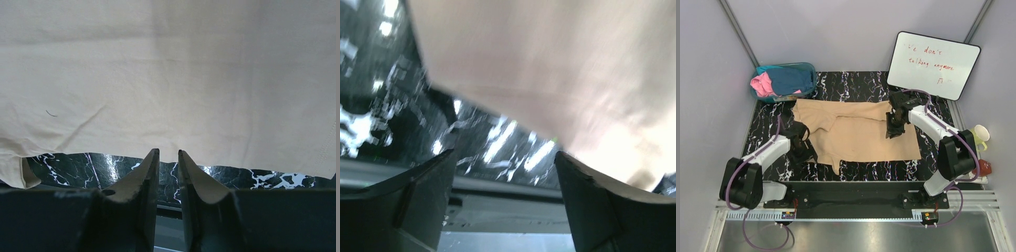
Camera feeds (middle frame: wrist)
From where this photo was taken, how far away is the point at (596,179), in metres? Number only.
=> 0.091
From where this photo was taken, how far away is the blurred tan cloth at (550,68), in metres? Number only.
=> 0.121
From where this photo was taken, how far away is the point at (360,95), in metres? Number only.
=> 0.118
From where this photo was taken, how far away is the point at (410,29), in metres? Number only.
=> 0.095
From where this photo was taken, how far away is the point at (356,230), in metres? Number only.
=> 0.048
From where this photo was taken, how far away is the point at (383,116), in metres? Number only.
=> 0.132
